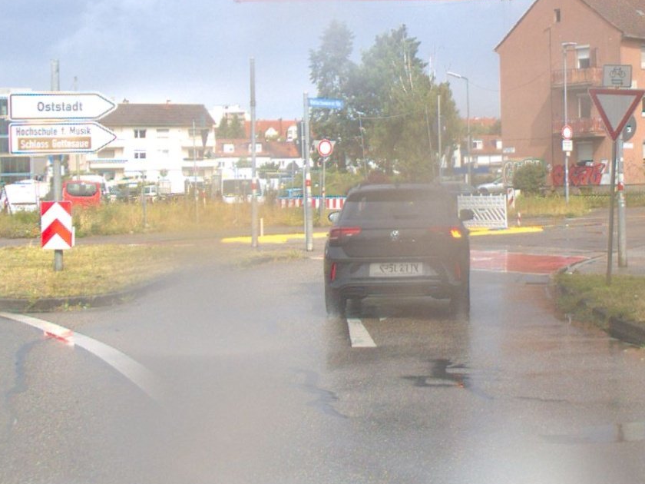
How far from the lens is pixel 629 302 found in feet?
47.6

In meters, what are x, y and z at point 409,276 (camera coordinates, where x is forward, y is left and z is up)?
(14.16, -1.00, -0.38)

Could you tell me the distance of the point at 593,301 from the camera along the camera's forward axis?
14.9 metres

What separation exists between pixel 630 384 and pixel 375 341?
5196mm

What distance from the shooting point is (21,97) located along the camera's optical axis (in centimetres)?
2100

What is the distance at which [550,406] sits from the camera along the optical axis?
857cm

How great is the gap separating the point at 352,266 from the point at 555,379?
15.5 feet

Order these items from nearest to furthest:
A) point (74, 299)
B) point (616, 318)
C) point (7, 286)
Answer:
point (616, 318)
point (74, 299)
point (7, 286)

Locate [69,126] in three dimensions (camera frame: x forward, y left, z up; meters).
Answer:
(20.97, 4.17, 1.84)

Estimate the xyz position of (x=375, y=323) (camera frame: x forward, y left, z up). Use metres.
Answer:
(14.25, -0.62, -0.89)

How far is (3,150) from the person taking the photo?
2082 cm

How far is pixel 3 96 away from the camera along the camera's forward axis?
68.1ft

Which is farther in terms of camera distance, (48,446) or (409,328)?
(409,328)

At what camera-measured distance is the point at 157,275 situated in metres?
20.0

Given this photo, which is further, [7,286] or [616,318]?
[7,286]

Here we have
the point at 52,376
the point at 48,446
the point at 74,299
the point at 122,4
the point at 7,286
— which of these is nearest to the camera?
the point at 48,446

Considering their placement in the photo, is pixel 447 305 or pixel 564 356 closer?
pixel 564 356

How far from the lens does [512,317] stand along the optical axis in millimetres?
14218

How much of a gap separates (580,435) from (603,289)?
924 centimetres

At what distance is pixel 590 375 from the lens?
32.3 feet

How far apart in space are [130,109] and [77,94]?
0.91 meters

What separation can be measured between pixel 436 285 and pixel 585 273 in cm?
664

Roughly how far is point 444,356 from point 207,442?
22.7ft
